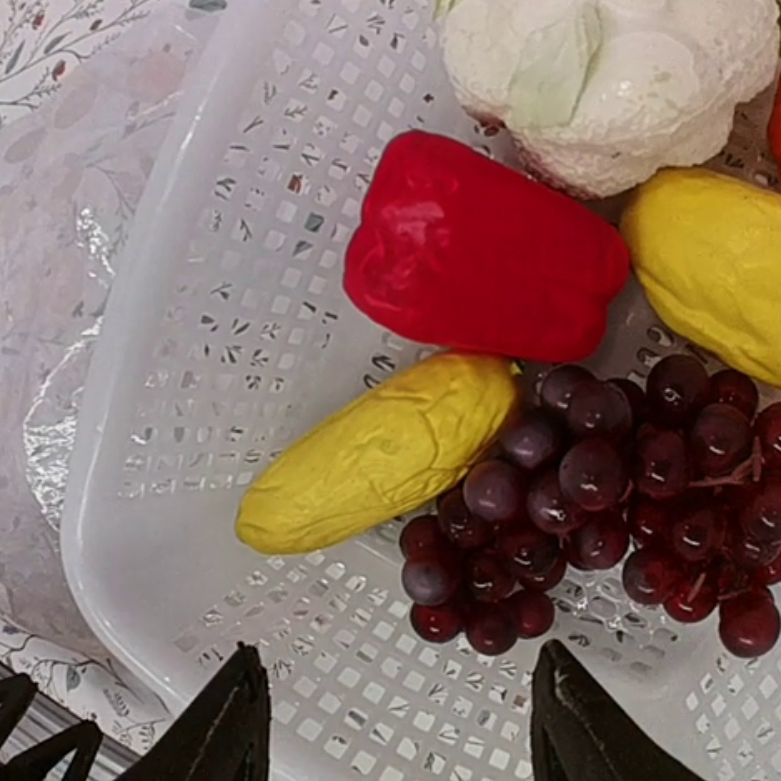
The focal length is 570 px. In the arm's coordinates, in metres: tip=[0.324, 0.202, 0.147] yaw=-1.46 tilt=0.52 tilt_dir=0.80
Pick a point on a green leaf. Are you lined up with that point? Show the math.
Green leaf: at (560, 54)
Spot straight below the gripper: (492, 524)
Error right in the image ≈ 0.029 m
Error up in the image ≈ 0.135 m
Image right, in the arm's axes = (cos(yaw), sin(yaw)) = (cos(-1.46), sin(-1.46)) = (0.111, -0.994)
Image up, in the arm's axes = (-sin(yaw), cos(yaw)) = (0.994, 0.111)
Move = error right × image right + error up × image up = 0.029 × (0.111, -0.994) + 0.135 × (0.994, 0.111) = (0.137, -0.014) m
New position = tip + move = (0.324, 0.202) + (0.137, -0.014) = (0.461, 0.188) m
Length of the move = √(0.137² + (-0.014)²) = 0.138 m
Lined up (within 0.02 m)? 0.138 ≥ 0.02, so no
